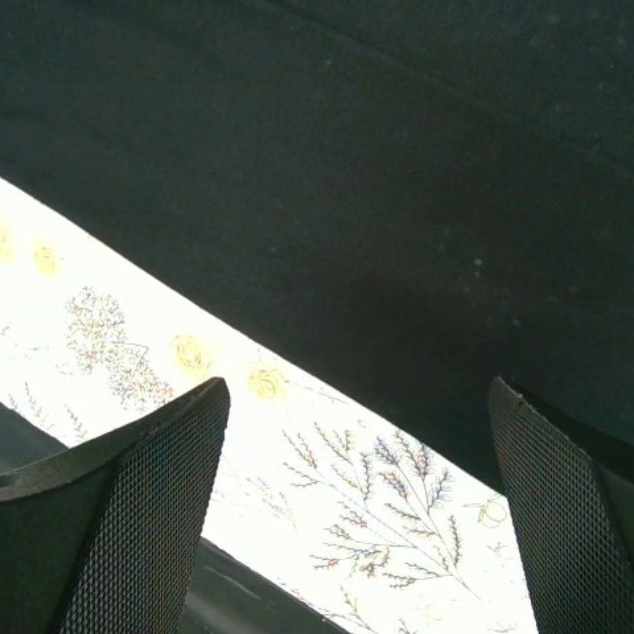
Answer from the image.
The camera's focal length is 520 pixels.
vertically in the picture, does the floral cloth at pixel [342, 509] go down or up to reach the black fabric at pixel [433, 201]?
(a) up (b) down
a
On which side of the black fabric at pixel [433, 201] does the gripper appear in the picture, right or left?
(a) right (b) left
b
